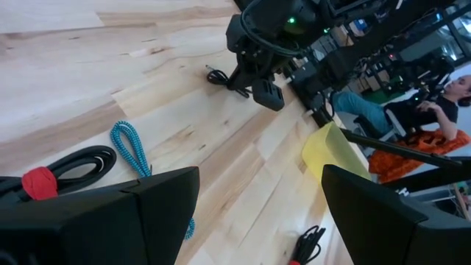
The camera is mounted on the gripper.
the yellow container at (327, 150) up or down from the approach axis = down
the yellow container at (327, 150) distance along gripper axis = 36.7 centimetres
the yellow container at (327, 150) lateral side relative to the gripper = right
